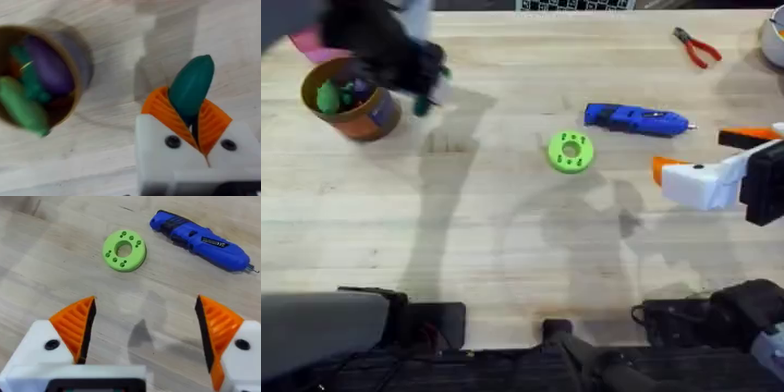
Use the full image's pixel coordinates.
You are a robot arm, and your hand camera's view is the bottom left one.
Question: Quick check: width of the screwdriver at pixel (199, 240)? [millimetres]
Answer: roughly 51 millimetres

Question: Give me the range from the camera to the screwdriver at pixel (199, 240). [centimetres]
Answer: Close to 37.2 centimetres.

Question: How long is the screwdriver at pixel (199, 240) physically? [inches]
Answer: 9.2 inches, roughly.

